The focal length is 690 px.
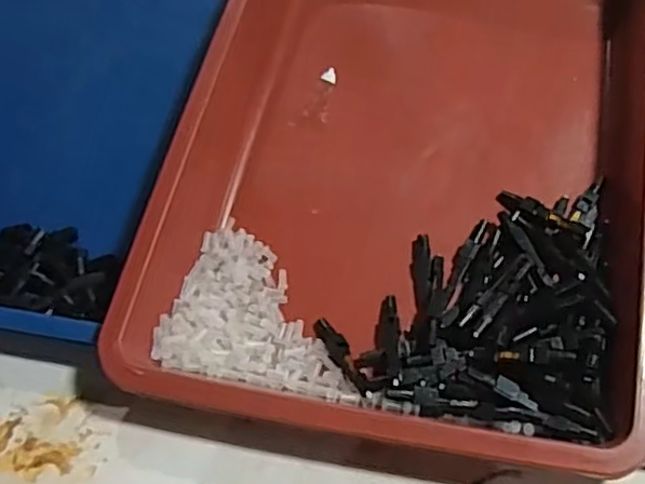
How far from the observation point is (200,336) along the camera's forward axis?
1.257ft

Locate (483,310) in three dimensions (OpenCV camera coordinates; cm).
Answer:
(8.7, 3.6, 36.7)

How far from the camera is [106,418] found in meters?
0.381

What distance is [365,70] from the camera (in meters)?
0.463

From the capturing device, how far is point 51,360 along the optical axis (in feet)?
1.338

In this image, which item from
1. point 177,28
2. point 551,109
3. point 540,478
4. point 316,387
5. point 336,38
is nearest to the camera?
point 540,478

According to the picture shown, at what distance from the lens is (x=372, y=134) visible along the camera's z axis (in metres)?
0.441

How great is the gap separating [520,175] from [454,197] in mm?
43

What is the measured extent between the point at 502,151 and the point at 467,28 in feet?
0.356

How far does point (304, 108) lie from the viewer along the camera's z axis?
17.72 inches

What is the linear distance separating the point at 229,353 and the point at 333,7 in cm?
25.3

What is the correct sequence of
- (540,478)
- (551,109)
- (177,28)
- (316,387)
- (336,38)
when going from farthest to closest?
(177,28)
(336,38)
(551,109)
(316,387)
(540,478)

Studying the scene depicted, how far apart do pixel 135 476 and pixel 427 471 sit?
5.51 inches

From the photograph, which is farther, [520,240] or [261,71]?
[261,71]

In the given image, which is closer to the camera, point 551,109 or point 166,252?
point 166,252

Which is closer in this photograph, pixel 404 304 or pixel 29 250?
pixel 404 304

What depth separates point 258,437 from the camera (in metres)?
0.372

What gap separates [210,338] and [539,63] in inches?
10.78

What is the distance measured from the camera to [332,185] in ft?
1.407

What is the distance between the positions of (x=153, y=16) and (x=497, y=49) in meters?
0.273

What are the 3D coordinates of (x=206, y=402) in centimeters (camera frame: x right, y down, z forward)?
(-5.4, 7.8, 36.2)

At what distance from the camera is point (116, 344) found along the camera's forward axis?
0.358 m

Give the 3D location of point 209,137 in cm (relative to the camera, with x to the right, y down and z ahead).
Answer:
(-6.3, -6.1, 40.7)
